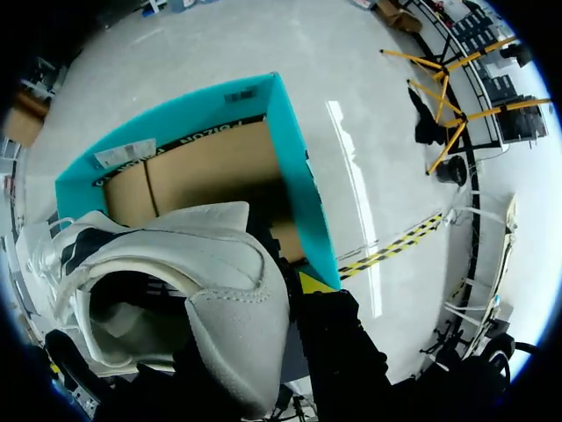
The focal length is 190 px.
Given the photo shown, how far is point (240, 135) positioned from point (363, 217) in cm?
111.3

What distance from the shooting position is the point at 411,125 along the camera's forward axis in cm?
123.7

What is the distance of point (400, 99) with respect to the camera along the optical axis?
1.207 m

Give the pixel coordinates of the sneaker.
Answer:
(176, 264)

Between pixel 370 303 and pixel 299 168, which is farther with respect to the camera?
pixel 370 303

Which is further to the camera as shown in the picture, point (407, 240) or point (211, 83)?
point (407, 240)

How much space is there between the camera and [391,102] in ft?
3.910

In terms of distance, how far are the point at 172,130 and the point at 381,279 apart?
1.588 m

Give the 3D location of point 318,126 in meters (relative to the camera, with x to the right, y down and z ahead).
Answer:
(0.232, -0.527, 1.112)

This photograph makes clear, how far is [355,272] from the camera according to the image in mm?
1233

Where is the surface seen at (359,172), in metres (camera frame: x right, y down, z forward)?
(0.524, -0.236, 1.178)

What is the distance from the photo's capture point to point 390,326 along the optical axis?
4.438 ft

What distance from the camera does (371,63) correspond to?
1.144 meters

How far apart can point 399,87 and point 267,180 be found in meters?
1.761

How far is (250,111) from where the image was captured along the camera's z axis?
0.259 meters

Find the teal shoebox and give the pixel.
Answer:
[299, 176]

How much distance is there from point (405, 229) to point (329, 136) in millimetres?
958

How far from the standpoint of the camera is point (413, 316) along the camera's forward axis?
1.402 metres

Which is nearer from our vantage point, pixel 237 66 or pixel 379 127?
pixel 237 66
